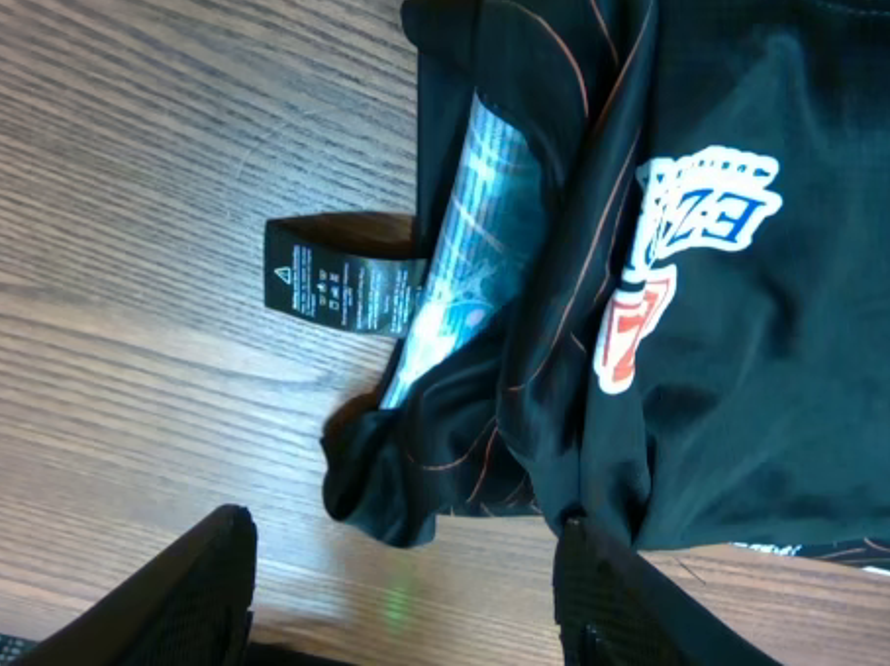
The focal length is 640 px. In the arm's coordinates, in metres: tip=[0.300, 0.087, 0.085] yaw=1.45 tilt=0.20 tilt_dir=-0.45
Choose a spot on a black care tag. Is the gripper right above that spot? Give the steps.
Black care tag: pixel (353, 292)
Spot straight below the gripper: (430, 241)
Offset right in the picture: about -0.020 m
Offset up in the picture: about -0.018 m
Picture right, in the arm's axes = (cos(yaw), sin(yaw)) = (cos(1.45), sin(1.45)) = (0.121, 0.993)
Picture up, in the arm's axes = (-sin(yaw), cos(yaw)) = (-0.993, 0.121)
Move = offset right * picture right + offset up * picture up = -0.020 * (0.121, 0.993) + (-0.018) * (-0.993, 0.121) = (0.015, -0.022) m
Target = tip + move = (0.300, 0.087) + (0.015, -0.022) = (0.315, 0.065) m
Distance to move = sqrt(0.015^2 + (-0.022)^2) = 0.027 m
Lined up (within 0.02 m)? 0.027 >= 0.02, so no
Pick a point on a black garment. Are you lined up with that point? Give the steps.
Black garment: pixel (820, 418)
Spot straight below the gripper: (430, 241)
Offset right in the picture: about 0.113 m
Offset up in the picture: about -0.047 m
Picture right, in the arm's axes = (cos(yaw), sin(yaw)) = (cos(1.45), sin(1.45)) = (0.121, 0.993)
Picture up, in the arm's axes = (-sin(yaw), cos(yaw)) = (-0.993, 0.121)
Move = offset right * picture right + offset up * picture up = 0.113 * (0.121, 0.993) + (-0.047) * (-0.993, 0.121) = (0.060, 0.107) m
Target = tip + move = (0.300, 0.087) + (0.060, 0.107) = (0.360, 0.194) m
Distance to move = sqrt(0.060^2 + 0.107^2) = 0.123 m
Lined up (within 0.02 m)? 0.123 >= 0.02, so no
